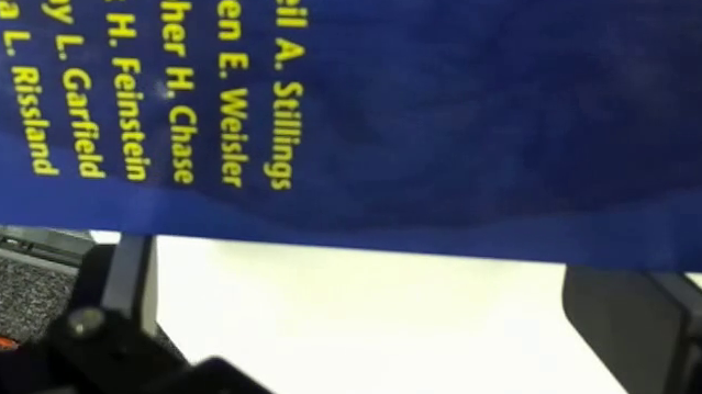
Operator: What's the distance between pixel (545, 217) and pixel (92, 17)? Answer in inches.
Robot: 3.2
Operator: I'm checking: pixel (92, 17) further than 2 in from the camera? Yes or no?
Robot: Yes
Operator: Roughly how far is pixel (630, 212) from pixel (654, 66) in the actual scene? Answer in inches.
Robot: 1.1
Operator: Estimate the distance between the camera and pixel (545, 217). Answer in inches.
Robot: 5.3
Operator: Could you tell me how far apart pixel (294, 218) and pixel (78, 64) really are? Answer in inches.
Robot: 1.8
